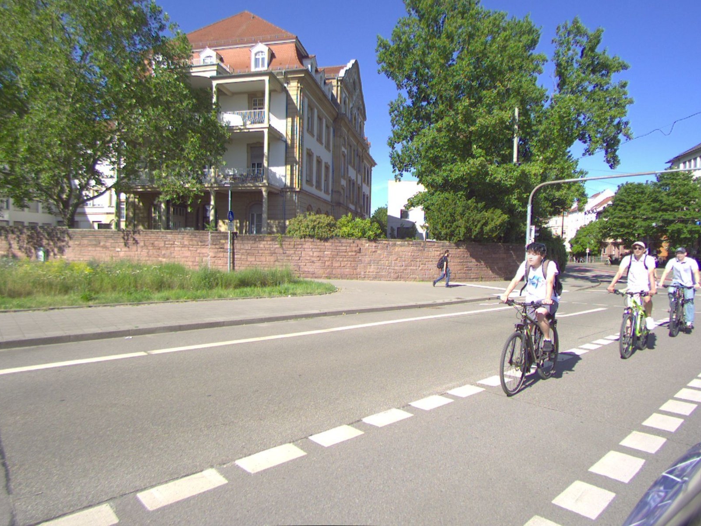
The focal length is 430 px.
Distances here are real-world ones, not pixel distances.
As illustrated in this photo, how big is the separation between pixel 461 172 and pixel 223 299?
17.2m

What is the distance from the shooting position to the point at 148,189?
34.8m

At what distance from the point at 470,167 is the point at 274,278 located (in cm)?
1349

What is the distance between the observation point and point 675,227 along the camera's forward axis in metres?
68.6

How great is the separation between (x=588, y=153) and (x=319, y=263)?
1670 cm

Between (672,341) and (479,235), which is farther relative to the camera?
(479,235)

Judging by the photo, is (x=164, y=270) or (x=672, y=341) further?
(x=164, y=270)

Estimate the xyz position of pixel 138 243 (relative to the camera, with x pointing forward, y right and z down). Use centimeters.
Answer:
(2358, -1178, -107)

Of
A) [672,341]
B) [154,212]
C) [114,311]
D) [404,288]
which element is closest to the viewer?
[672,341]

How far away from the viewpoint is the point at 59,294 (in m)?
11.2

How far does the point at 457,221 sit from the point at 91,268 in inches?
747

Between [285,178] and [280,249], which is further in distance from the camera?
[285,178]

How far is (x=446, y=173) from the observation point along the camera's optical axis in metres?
26.2

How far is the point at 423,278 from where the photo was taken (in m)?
25.0

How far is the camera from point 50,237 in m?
24.9

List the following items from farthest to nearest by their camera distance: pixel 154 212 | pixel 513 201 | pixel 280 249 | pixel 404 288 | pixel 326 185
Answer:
1. pixel 326 185
2. pixel 154 212
3. pixel 513 201
4. pixel 280 249
5. pixel 404 288

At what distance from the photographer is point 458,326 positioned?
993 centimetres

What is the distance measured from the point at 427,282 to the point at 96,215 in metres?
61.0

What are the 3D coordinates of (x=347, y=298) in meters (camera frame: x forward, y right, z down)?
(14.21, -0.10, 1.12)

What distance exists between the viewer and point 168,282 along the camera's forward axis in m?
13.5

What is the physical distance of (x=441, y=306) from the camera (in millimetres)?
14411

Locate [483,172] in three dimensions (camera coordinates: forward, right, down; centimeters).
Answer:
(2462, 743, -489)

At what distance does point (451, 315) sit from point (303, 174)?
27.0 metres
